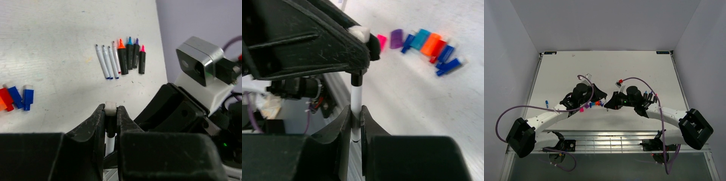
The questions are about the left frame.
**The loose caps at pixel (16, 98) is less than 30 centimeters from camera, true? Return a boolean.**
true

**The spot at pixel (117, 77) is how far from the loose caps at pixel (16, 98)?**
I get 24.3 centimeters.

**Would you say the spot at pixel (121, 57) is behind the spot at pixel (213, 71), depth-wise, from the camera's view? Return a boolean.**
true

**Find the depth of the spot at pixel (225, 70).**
It's about 13.4 centimeters away.

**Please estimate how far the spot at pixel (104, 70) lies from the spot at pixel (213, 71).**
They're about 25.7 centimeters apart.

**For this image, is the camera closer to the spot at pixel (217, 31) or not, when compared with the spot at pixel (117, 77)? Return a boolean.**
false

